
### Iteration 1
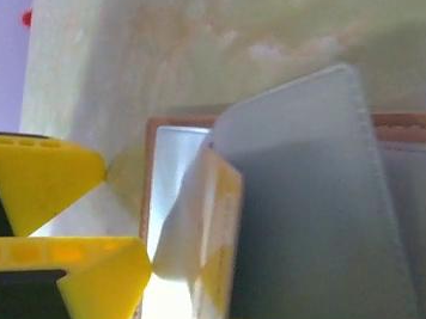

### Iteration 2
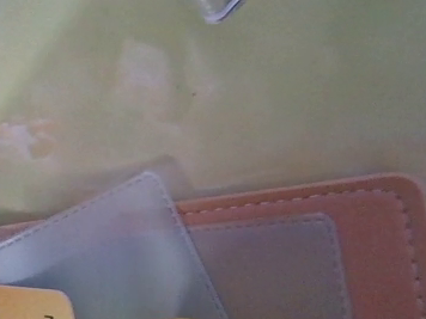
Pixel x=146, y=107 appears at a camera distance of 9.9 cm.
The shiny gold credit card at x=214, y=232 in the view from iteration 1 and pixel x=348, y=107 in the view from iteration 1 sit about 3.6 cm from each other.
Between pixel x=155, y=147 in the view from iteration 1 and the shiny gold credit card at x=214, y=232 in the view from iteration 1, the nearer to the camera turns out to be the shiny gold credit card at x=214, y=232 in the view from iteration 1.
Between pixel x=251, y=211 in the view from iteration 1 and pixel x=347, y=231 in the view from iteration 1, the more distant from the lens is pixel x=251, y=211 in the view from iteration 1.
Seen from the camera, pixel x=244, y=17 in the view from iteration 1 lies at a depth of 13.6 cm.
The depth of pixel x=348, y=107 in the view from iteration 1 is 9.5 cm.
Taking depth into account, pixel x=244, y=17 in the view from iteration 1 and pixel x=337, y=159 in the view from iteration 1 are 6.2 cm apart.
